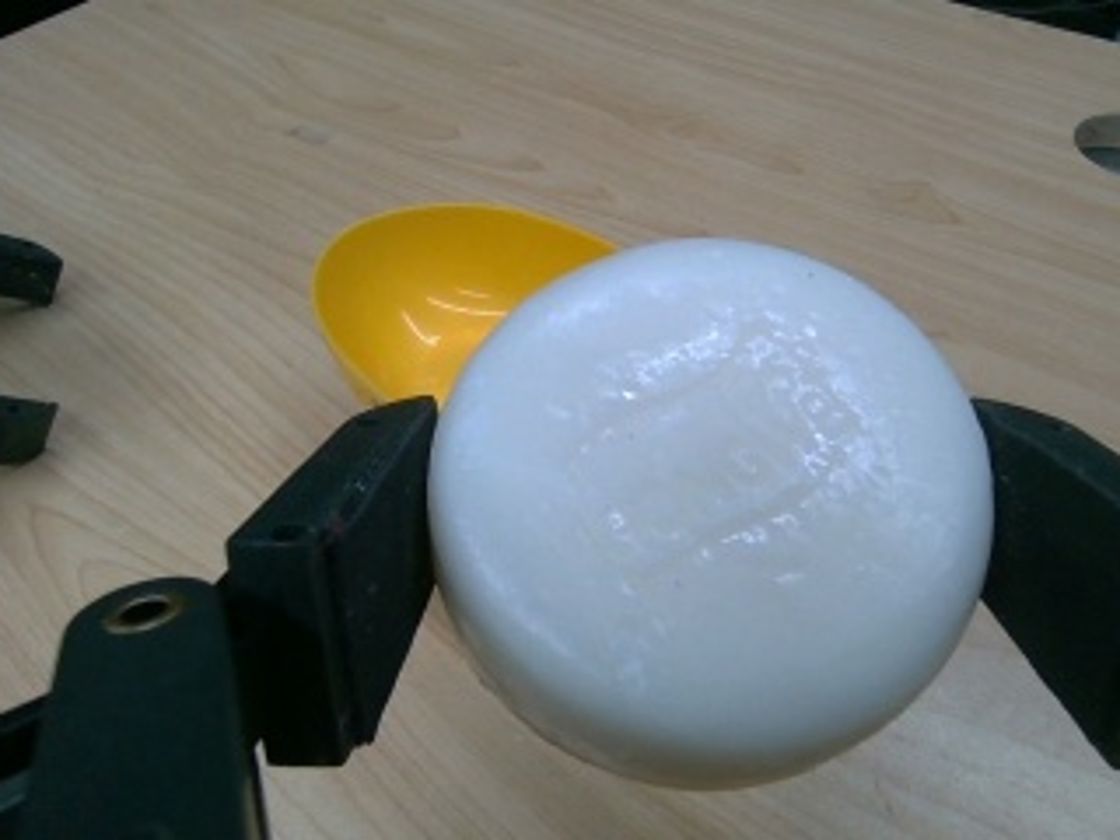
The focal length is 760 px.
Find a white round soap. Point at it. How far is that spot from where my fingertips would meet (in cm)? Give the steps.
Where the fingertips would meet: pixel (696, 464), depth ≈ 11.2 cm
White round soap: pixel (712, 488), depth ≈ 7.9 cm
Ahead = object depth - fingertip depth = 7.9 - 11.2 = -3.3 cm
Right of the fingertips ≈ -0.1 cm
Down from the fingertips ≈ 0.1 cm
Straight-line distance = √(ahead² + right² + down²) = √((-3.3)² + (-0.1)² + 0.1²) = 3.3 cm
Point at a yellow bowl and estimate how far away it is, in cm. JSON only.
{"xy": [432, 267], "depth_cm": 23.5}
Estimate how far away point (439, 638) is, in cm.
20.5
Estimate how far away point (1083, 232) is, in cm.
29.2
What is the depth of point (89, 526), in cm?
23.1
